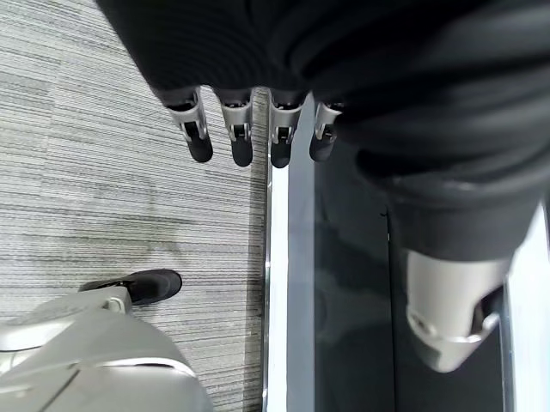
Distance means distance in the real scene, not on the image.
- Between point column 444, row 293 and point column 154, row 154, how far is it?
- 65 centimetres
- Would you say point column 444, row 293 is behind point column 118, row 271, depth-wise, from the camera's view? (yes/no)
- no
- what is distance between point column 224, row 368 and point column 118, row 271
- 32 centimetres
